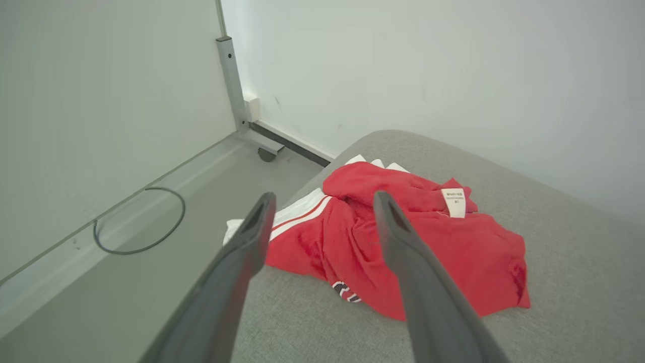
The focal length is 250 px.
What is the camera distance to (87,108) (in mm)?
463

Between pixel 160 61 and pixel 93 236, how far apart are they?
0.476m

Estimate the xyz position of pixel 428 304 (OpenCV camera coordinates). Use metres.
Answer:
(0.030, 0.032, 0.068)

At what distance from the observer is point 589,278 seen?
0.802 feet

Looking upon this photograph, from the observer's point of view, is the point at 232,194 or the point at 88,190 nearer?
the point at 88,190

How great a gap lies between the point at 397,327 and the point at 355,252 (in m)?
0.075

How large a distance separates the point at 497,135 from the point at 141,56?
0.768m

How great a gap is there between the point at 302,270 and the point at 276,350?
0.068 m

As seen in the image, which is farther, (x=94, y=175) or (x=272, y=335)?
(x=94, y=175)

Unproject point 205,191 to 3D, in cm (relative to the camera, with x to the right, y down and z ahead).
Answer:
(-36.4, -0.2, 76.5)

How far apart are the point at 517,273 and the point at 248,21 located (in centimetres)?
82.8

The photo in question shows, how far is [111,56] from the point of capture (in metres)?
0.461

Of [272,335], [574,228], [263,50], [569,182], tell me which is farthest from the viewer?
[263,50]

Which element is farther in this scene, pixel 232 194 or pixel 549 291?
pixel 232 194

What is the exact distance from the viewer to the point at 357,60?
57.2 cm

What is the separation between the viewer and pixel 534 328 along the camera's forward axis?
0.207m

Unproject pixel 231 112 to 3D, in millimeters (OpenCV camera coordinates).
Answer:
(-290, -256, 784)

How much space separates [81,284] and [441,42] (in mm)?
917

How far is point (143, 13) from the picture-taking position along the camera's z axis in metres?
0.475

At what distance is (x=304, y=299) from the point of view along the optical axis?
226 millimetres

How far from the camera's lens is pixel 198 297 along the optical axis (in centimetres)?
6.1

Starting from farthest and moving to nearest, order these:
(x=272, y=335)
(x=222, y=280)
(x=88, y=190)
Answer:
1. (x=88, y=190)
2. (x=272, y=335)
3. (x=222, y=280)

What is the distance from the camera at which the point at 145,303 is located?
0.505 m
